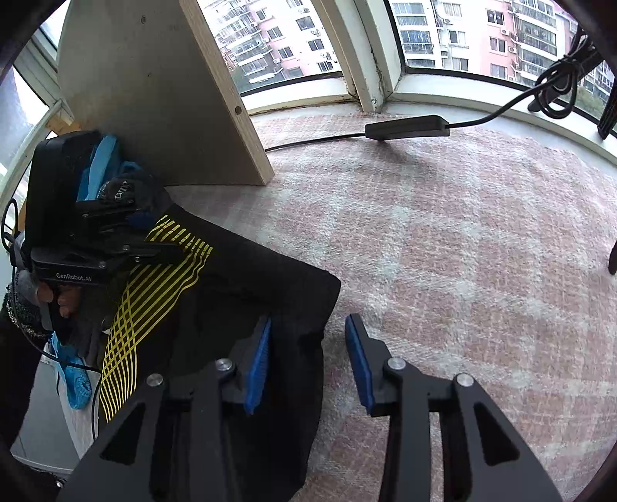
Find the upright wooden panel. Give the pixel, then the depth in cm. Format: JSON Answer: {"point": [162, 100], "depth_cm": 15.8}
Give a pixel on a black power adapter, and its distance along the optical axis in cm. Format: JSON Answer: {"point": [406, 128], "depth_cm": 14.0}
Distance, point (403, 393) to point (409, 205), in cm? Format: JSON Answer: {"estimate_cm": 11.9}
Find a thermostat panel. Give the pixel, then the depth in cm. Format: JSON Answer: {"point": null, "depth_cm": null}
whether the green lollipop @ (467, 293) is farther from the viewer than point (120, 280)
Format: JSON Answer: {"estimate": null}
